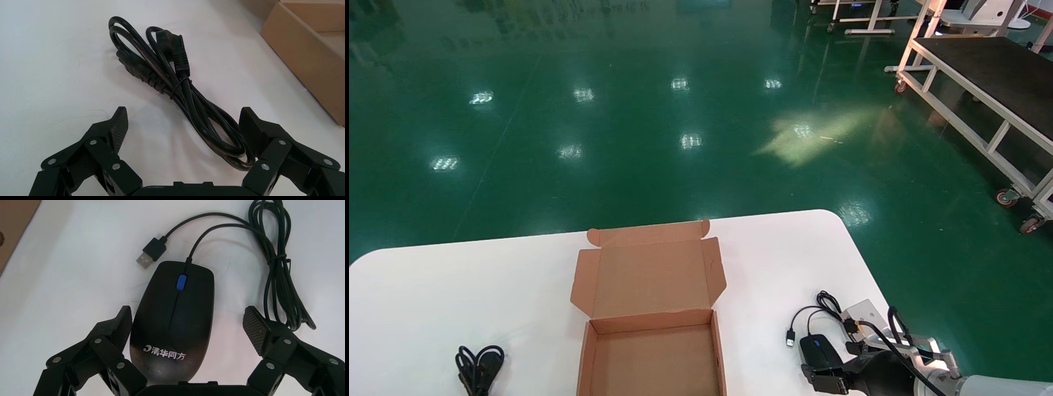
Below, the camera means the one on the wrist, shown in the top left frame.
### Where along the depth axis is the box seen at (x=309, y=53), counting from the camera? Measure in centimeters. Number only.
22.7

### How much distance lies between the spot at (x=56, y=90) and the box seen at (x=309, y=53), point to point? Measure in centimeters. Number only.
30.2

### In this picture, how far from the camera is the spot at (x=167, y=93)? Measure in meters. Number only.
0.179

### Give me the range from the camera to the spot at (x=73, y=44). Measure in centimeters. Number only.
21.1

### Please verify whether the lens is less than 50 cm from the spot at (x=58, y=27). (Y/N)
Y

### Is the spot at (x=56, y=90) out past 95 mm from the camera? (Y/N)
Y

